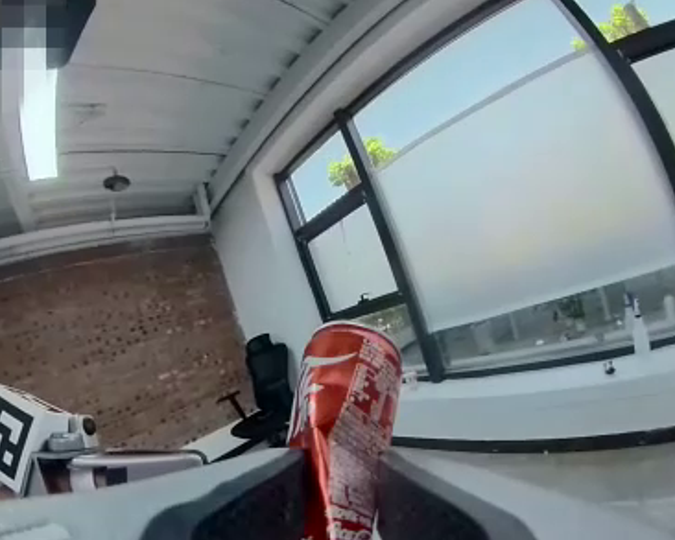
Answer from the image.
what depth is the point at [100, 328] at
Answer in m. About 2.03 m from the camera.
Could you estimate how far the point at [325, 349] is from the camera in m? Estimated at 0.12 m.
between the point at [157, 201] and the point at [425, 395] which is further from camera The point at [157, 201], by depth.
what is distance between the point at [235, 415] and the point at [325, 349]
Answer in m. Around 3.00 m, point to point.
